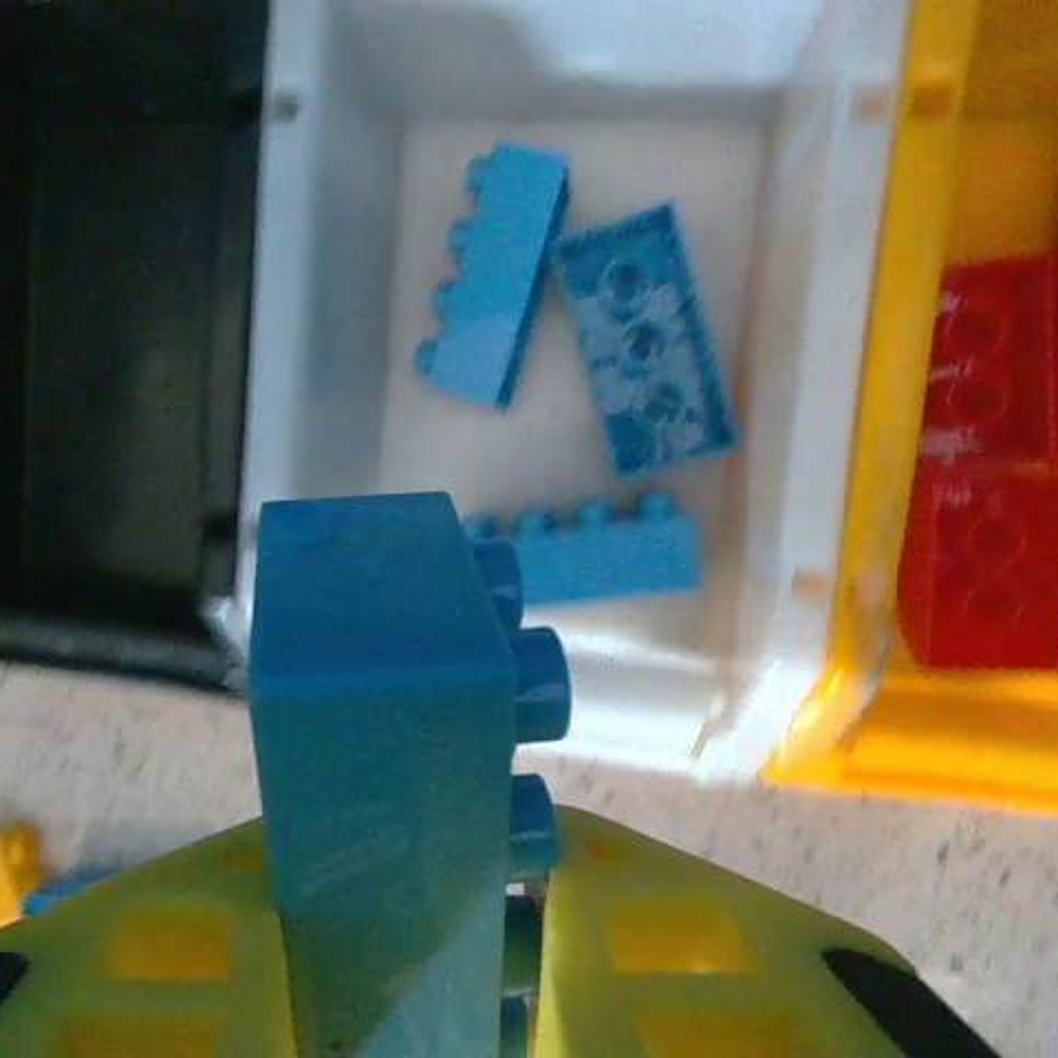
Using the white bin at pixel (x=743, y=111) as the anchor, say whether the black bin at pixel (x=29, y=175) is right or left of it in the image. -> left
Considering only the image's vertical axis, to reach the white bin at pixel (x=743, y=111), which way does the blue brick at pixel (x=627, y=276) need to move? -> up
Is the blue brick at pixel (x=627, y=276) narrow enough for a 6.3 centimeters grip? (yes/no) -> yes
How must the black bin at pixel (x=29, y=175) translate in the camera frame (left/right, up/down, forward/back) to arrive where the blue brick at pixel (x=627, y=276) is? Answer in cm. Round it. -> 17 centimeters to the right, 5 centimeters down and 5 centimeters back
